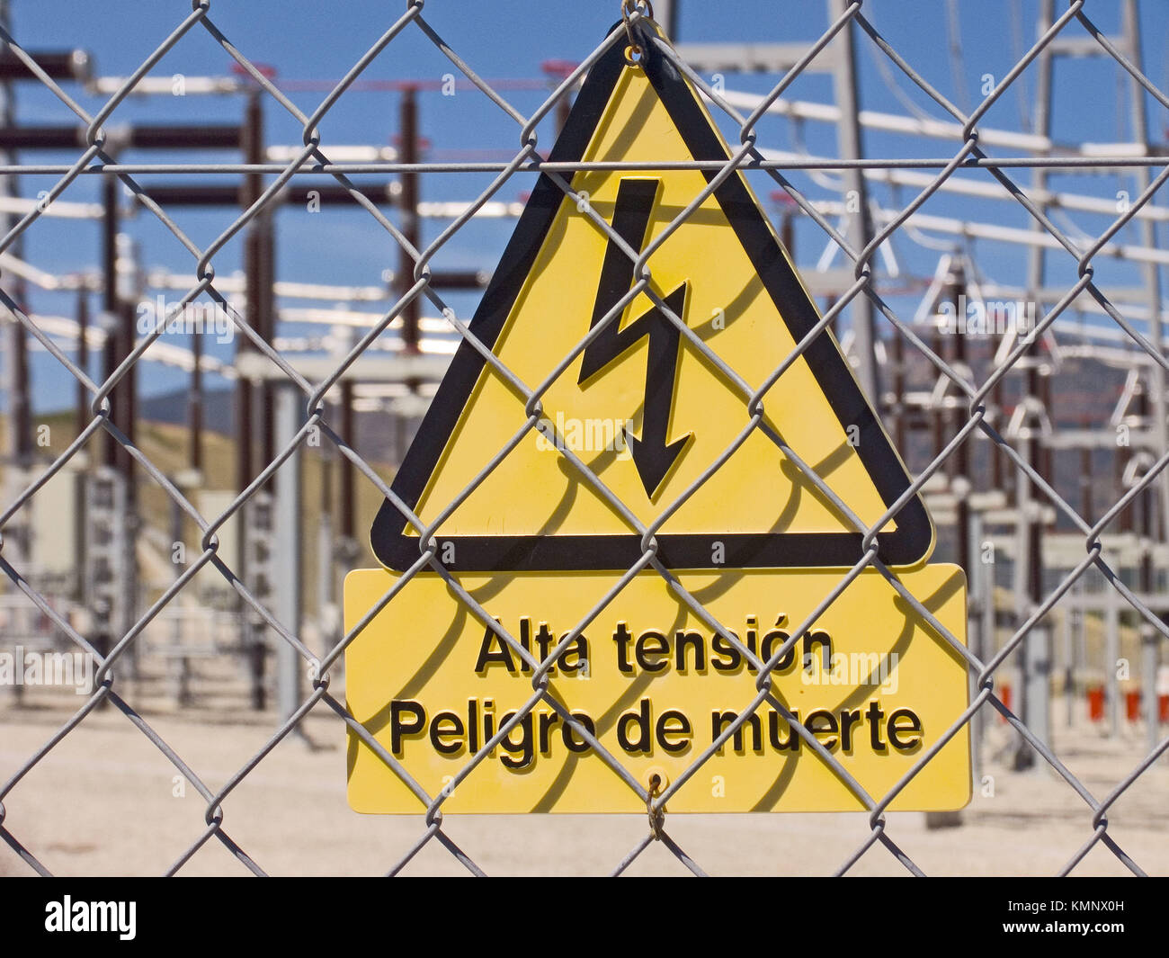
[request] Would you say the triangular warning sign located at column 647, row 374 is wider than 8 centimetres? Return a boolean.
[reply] true
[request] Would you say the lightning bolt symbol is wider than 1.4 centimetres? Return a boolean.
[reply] true
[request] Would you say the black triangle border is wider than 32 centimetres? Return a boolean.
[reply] false
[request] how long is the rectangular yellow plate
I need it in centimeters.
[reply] 20.6
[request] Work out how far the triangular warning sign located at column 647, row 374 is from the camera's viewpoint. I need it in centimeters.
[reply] 61.3
